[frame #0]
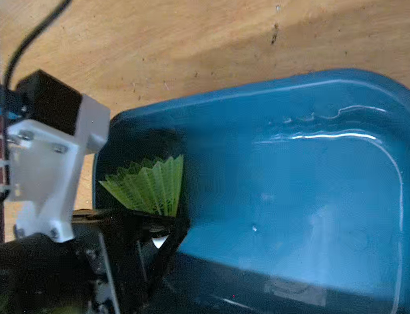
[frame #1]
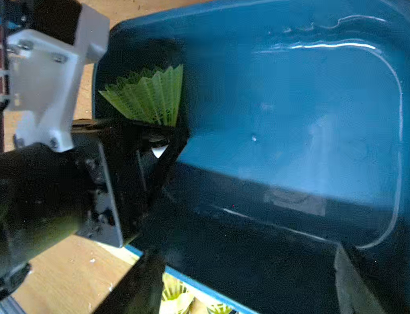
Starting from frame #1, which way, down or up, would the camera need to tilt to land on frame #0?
Up.
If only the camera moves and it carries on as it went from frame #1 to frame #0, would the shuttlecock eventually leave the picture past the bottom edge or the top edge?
The bottom edge.
